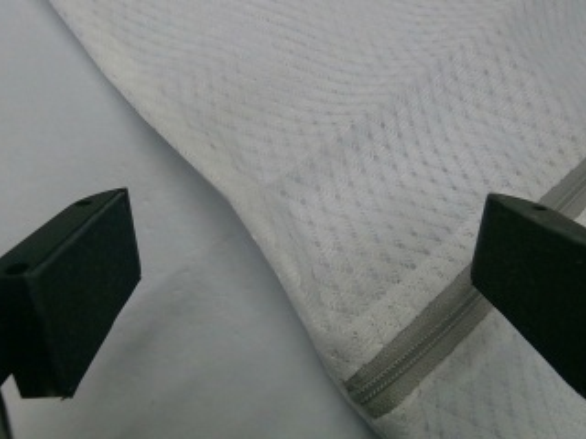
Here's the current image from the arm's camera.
Q: How far away does point (575, 83) sit from the point where this was shot? Answer in cm. A rough figure will do. Just the number.
A: 17
Q: Report the depth value at point (193, 251). Answer in cm. A rough figure will do. Just the number.
A: 13
Q: Does point (262, 185) fall at a range of less than 8 centimetres from the camera? True or false?
A: False
Q: In this image, which is closer: point (312, 416) or point (336, 96)?
A: point (312, 416)
